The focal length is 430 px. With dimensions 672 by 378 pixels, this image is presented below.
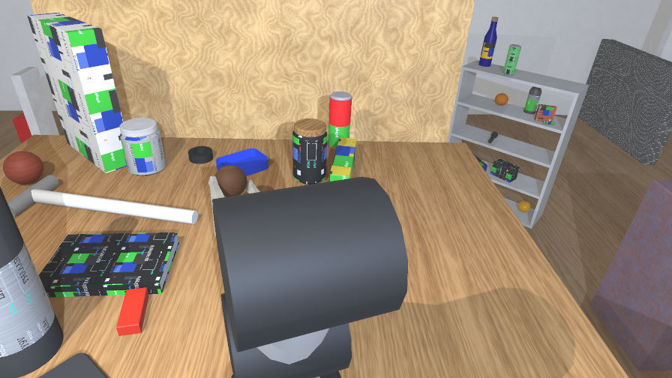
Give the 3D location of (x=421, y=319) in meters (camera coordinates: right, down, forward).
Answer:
(0.122, 0.187, 0.613)

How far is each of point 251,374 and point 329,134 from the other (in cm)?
74.5

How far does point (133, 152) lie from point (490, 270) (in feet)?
2.38

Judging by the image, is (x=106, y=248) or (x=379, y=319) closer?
(x=379, y=319)

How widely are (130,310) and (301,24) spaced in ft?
2.70

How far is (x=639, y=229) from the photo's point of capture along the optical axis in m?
1.53

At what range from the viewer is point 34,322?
50.1cm

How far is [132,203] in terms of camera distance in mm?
784

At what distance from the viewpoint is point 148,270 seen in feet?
2.11

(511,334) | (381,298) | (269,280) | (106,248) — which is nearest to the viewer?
(269,280)

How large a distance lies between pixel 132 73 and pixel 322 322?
1127mm

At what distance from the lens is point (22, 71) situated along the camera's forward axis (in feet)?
6.73

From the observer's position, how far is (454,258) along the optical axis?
2.399 ft

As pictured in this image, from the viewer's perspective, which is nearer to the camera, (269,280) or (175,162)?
(269,280)

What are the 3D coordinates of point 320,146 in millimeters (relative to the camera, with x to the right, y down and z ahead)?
(-31, -86, 873)

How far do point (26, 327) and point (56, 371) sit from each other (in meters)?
0.07

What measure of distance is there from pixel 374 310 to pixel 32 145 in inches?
41.93

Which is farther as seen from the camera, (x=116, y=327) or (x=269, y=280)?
(x=116, y=327)

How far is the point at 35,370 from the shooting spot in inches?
20.47

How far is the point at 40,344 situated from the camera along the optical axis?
0.52 meters

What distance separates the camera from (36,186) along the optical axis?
0.82m

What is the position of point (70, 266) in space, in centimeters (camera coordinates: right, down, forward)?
(-39.9, 11.7, 64.4)

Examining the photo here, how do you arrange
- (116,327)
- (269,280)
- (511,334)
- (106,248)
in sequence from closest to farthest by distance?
1. (269,280)
2. (116,327)
3. (511,334)
4. (106,248)
